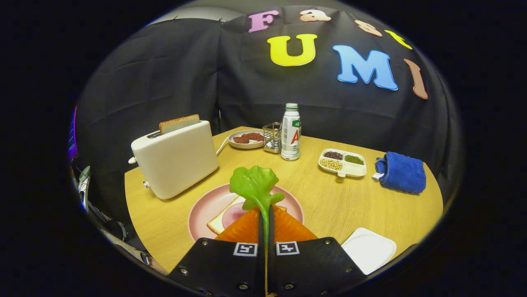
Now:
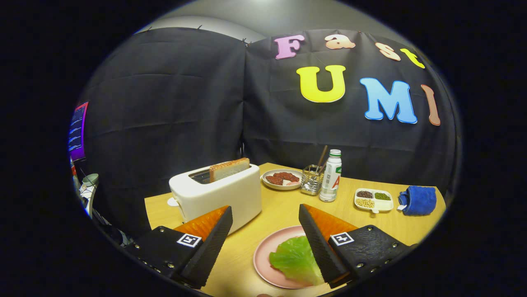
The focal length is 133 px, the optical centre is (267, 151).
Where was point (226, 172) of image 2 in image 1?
[173, 127]
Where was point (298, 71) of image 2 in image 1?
[268, 40]
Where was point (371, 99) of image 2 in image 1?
[344, 63]
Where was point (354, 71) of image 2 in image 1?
[327, 40]
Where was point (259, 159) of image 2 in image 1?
[234, 124]
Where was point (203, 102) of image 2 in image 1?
[177, 77]
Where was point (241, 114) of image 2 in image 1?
[216, 83]
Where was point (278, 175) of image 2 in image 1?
[246, 135]
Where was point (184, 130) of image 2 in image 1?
[161, 105]
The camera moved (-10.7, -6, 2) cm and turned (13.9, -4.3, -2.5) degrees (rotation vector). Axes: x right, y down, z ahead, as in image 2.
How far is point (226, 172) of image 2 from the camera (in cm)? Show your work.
Match in image 1: (173, 127)
Lens distortion: too large to triangulate
Estimated depth ≈ 26.2 cm
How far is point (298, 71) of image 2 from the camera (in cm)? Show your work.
Match in image 1: (268, 40)
Lens distortion: too large to triangulate
Estimated depth ≈ 66.4 cm
